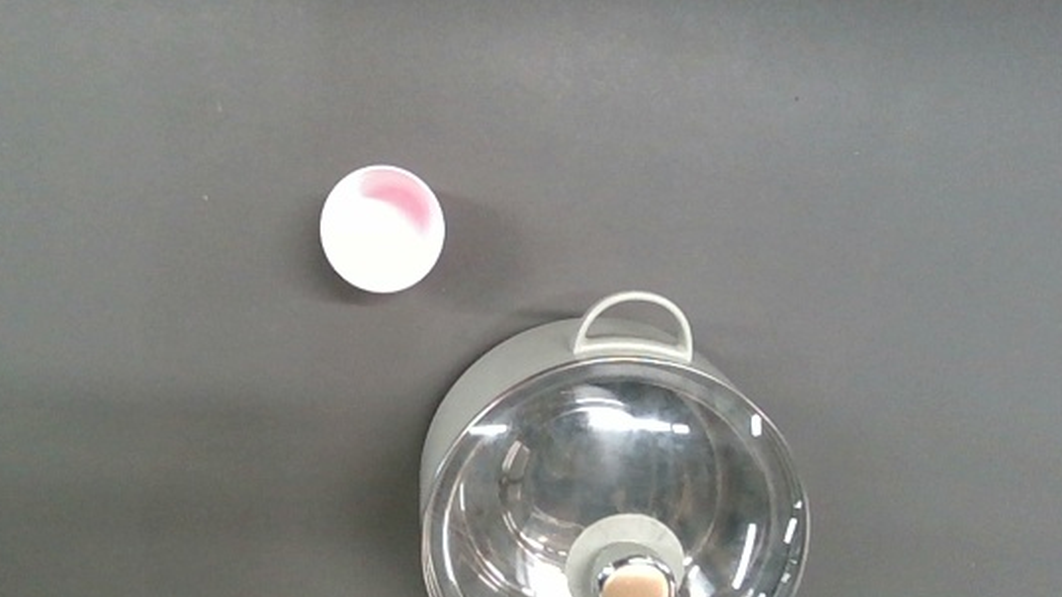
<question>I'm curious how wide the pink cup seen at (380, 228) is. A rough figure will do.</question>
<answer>Looks like 3 in.</answer>
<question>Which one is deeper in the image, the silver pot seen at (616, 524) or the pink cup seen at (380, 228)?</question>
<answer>That's the pink cup.</answer>
